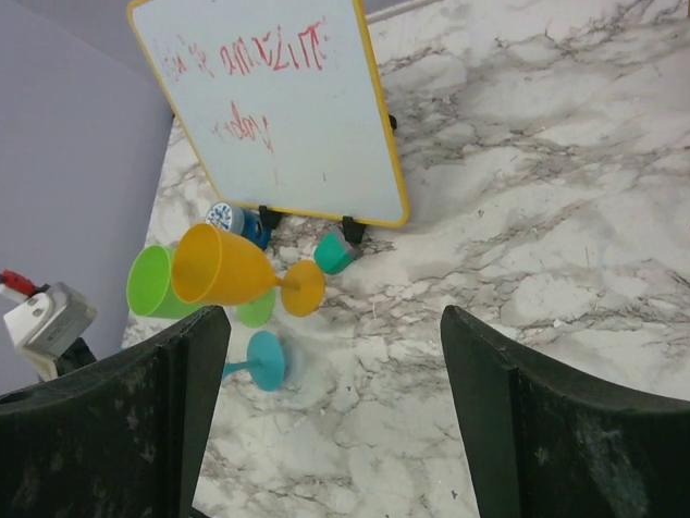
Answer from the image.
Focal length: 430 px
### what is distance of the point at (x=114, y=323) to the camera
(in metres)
0.822 m

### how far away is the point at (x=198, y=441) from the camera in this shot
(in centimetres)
12.1 cm

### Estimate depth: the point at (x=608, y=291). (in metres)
0.364 m

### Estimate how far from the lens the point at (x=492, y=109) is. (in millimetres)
465 mm

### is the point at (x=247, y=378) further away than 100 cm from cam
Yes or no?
no

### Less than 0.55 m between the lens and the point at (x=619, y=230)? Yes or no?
yes

